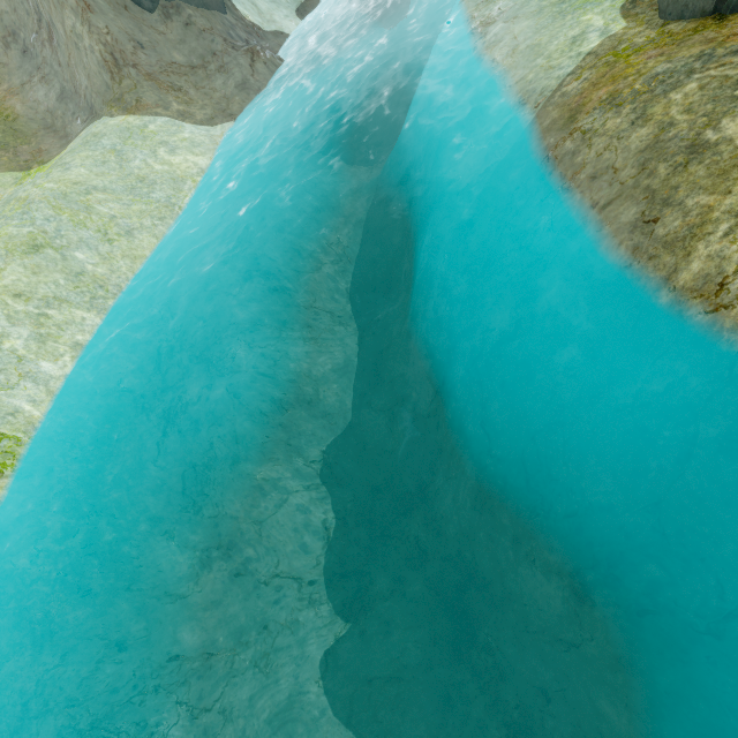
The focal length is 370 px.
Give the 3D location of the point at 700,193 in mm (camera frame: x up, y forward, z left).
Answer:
(2666, 5594, -5026)

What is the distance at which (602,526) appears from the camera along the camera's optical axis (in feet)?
23.3

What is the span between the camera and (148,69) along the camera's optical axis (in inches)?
817

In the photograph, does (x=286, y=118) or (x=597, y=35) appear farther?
(x=286, y=118)

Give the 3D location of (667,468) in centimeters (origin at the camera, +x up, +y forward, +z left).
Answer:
(-167, 616, -498)

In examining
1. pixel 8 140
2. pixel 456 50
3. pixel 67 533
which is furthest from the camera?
pixel 8 140

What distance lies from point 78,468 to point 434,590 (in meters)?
12.8

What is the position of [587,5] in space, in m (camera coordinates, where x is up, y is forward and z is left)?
(10.23, 10.38, -6.14)

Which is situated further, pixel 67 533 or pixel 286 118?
pixel 286 118

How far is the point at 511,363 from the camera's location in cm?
835

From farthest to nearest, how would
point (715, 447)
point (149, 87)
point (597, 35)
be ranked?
1. point (149, 87)
2. point (597, 35)
3. point (715, 447)

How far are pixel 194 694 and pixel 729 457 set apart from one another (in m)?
13.6

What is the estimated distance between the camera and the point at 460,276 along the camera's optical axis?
394 inches

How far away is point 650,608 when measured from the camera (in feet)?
21.5

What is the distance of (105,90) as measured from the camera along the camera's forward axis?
20688 mm

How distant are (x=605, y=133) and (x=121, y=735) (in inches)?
710

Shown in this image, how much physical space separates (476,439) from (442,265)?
5.06m

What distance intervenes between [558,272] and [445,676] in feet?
41.7

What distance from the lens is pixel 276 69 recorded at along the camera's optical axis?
22.2 metres

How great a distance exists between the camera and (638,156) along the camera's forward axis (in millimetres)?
6570

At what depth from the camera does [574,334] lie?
722 cm

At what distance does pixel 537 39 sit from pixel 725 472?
12194mm

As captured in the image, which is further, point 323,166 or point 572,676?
point 323,166
